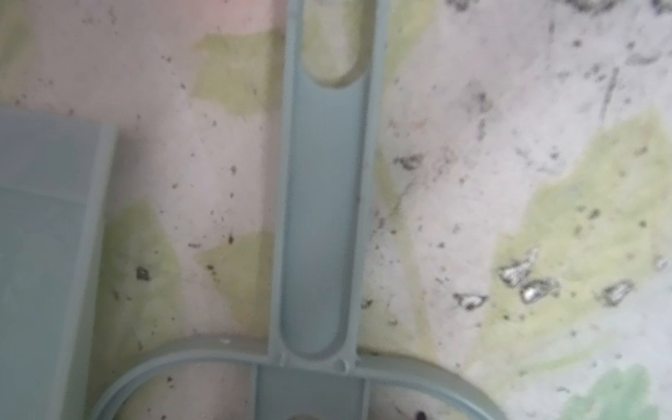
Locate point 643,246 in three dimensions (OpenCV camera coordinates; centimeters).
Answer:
(6.1, 0.7, 8.5)

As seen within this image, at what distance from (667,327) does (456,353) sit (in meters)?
0.042

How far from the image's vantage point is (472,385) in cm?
9.1

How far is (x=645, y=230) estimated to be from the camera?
0.278 feet

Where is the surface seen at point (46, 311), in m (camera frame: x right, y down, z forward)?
(-0.070, 0.023, 0.096)

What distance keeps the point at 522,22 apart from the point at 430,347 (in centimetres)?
6.3

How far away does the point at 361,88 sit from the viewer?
8.4cm

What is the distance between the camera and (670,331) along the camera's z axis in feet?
0.286

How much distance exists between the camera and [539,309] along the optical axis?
3.48 inches

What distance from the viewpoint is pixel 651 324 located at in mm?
87

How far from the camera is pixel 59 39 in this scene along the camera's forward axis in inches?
3.46

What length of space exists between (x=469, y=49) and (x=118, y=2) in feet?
0.234

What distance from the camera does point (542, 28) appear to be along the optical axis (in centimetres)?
8.1

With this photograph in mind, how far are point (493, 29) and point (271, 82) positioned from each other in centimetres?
4.4

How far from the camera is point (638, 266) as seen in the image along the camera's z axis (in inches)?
3.38

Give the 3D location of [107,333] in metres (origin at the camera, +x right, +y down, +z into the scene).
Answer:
(-0.055, 0.028, 0.096)

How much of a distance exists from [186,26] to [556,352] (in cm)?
10.0

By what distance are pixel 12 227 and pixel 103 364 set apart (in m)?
0.037
